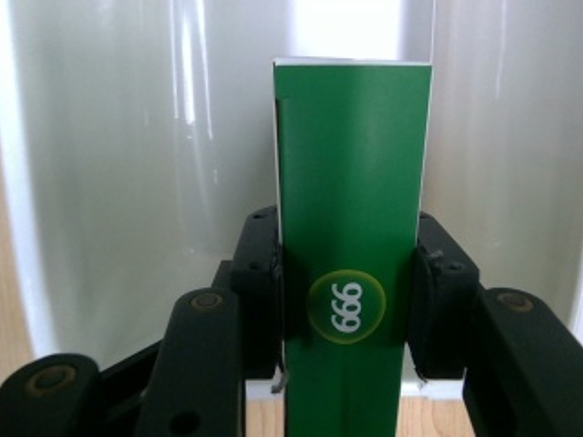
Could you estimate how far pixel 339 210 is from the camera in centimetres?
8.1

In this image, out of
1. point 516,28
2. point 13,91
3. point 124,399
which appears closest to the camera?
point 124,399

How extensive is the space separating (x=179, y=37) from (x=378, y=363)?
0.206 m

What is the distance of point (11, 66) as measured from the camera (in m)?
0.109

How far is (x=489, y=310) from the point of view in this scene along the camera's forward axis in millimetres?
70

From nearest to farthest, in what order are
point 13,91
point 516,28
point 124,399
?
point 124,399 < point 13,91 < point 516,28

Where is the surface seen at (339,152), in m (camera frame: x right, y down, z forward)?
(0.010, -0.013, 0.078)

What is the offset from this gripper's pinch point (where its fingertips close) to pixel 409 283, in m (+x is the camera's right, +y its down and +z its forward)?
(0.013, 0.008, -0.026)

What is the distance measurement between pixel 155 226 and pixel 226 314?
183 mm

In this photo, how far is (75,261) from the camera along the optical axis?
14.2 centimetres

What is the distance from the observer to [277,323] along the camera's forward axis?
81 millimetres

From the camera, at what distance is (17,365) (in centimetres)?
26.5

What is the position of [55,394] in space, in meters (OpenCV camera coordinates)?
(-0.032, 0.024, 0.055)

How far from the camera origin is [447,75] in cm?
22.6

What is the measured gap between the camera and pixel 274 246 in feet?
0.291

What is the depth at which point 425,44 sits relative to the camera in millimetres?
224

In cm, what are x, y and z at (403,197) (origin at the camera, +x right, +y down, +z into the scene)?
(2.3, -0.4, 8.1)

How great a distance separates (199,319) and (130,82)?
19.8 cm

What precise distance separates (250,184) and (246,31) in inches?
3.41

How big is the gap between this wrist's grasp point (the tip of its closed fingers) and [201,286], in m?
0.164

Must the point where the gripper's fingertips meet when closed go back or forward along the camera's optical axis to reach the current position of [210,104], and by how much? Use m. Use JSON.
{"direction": "forward", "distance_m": 0.119}

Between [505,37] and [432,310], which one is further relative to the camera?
[505,37]

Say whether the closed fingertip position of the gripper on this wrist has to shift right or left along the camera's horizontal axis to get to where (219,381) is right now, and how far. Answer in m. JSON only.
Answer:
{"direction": "left", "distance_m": 0.023}

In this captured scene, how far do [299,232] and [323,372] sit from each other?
0.113 feet

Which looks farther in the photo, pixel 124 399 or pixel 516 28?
pixel 516 28

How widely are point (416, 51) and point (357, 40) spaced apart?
34 millimetres

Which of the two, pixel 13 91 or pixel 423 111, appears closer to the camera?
pixel 423 111
